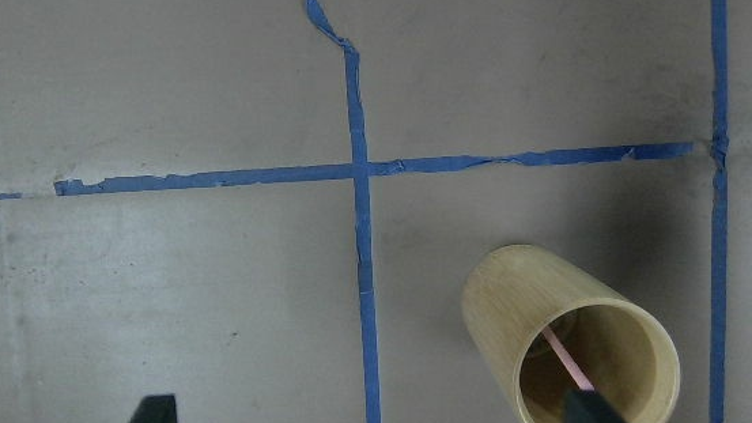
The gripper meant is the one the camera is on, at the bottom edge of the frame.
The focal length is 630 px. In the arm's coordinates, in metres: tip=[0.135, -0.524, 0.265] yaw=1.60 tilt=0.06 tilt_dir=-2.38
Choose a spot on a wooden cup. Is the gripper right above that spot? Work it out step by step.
Wooden cup: pixel (524, 290)
Going straight down, the gripper lands at: (355, 244)
Gap right in the image: about 0.091 m
Gap up in the image: about -0.014 m
Image right, in the arm's axes = (cos(yaw), sin(yaw)) = (cos(1.60), sin(1.60)) = (-0.029, 1.000)
Image up, in the arm's axes = (-sin(yaw), cos(yaw)) = (-1.000, -0.029)
Move = gap right * image right + gap up * image up = 0.091 * (-0.029, 1.000) + (-0.014) * (-1.000, -0.029) = (0.011, 0.091) m
Goal = tip + move = (0.135, -0.524) + (0.011, 0.091) = (0.146, -0.433) m
Distance to move = sqrt(0.011^2 + 0.091^2) = 0.092 m
Lined up (within 0.02 m)? 0.092 >= 0.02, so no
